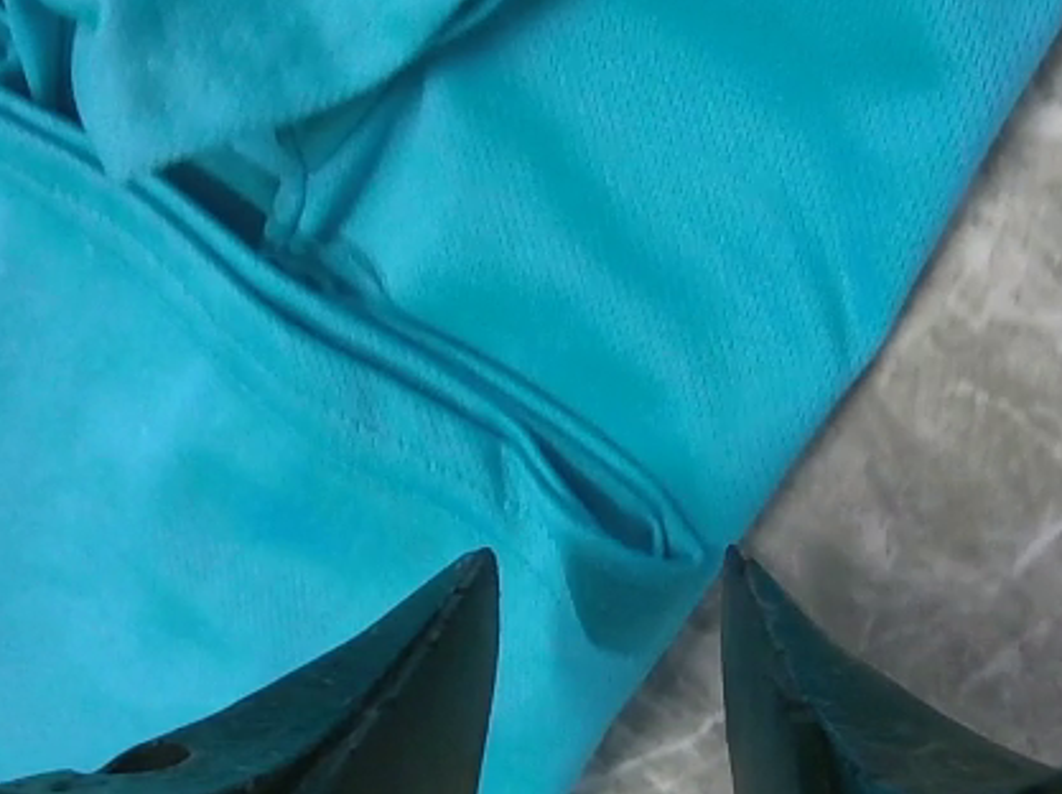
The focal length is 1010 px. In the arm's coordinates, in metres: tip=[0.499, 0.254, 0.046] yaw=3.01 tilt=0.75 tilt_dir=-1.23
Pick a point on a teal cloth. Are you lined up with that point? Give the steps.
Teal cloth: pixel (311, 222)
Going straight down, the gripper lands at: (640, 551)
Gap right in the picture ≈ -0.064 m
Gap up in the picture ≈ 0.052 m
Picture right, in the arm's axes = (cos(yaw), sin(yaw)) = (cos(3.01), sin(3.01)) = (-0.991, 0.131)
Picture up, in the arm's axes = (-sin(yaw), cos(yaw)) = (-0.131, -0.991)
Move = gap right * picture right + gap up * picture up = -0.064 * (-0.991, 0.131) + 0.052 * (-0.131, -0.991) = (0.057, -0.060) m
Goal = tip + move = (0.499, 0.254) + (0.057, -0.060) = (0.556, 0.194) m
Distance to move = sqrt(0.057^2 + (-0.060)^2) = 0.083 m
Lined up (within 0.02 m)? 0.083 >= 0.02, so no
